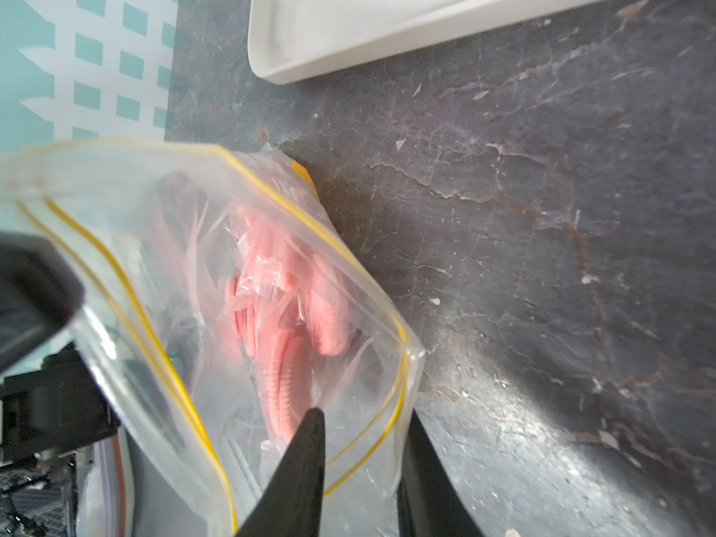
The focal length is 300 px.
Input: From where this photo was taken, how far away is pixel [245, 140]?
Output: The depth is 10.7 in.
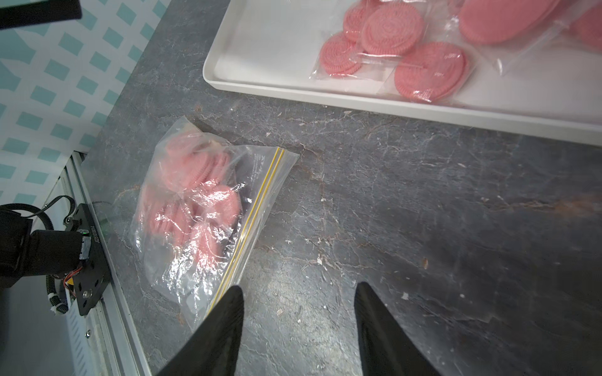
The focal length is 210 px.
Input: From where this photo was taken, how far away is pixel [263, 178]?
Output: The depth is 7.7 in.
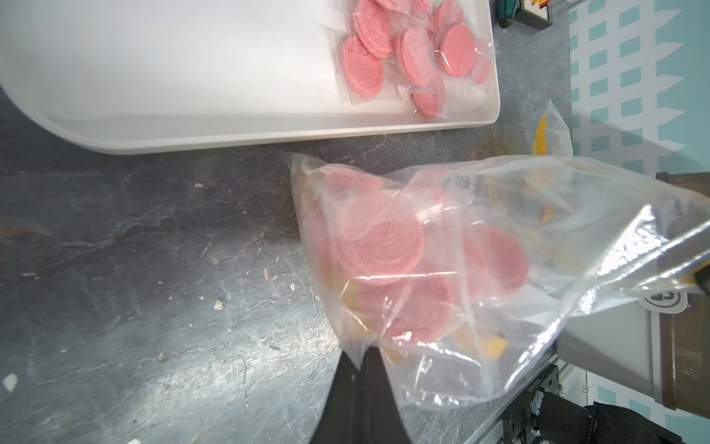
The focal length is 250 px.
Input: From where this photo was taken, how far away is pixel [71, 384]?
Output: The depth is 4.6 in.
